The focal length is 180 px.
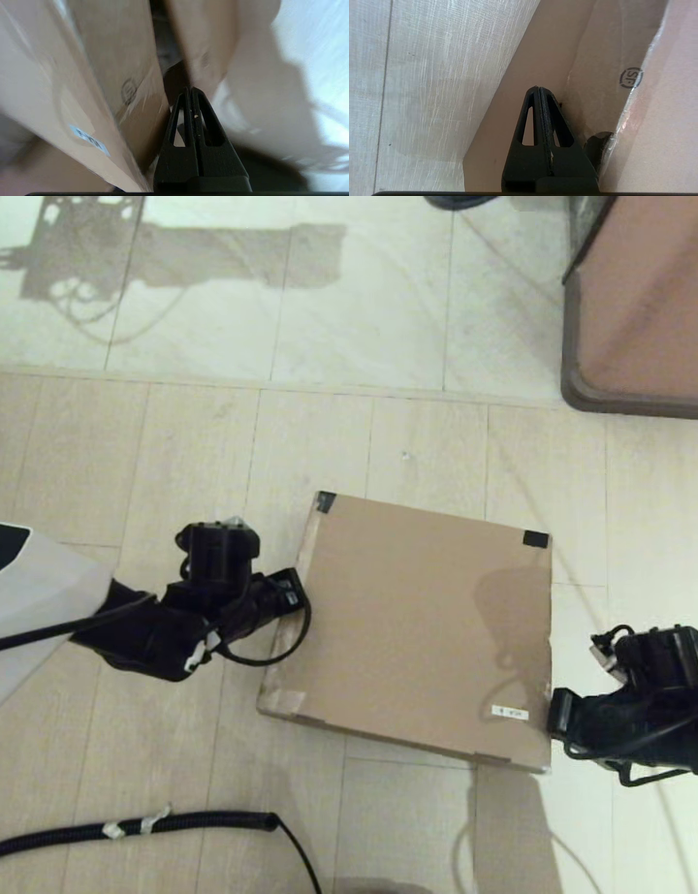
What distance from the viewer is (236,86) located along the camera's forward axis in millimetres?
305

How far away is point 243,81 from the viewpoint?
290 millimetres

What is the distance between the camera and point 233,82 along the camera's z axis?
0.989ft

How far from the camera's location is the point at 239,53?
0.26 metres

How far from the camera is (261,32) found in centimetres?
21.7

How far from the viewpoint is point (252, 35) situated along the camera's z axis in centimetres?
22.6

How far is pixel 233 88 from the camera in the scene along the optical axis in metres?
0.31
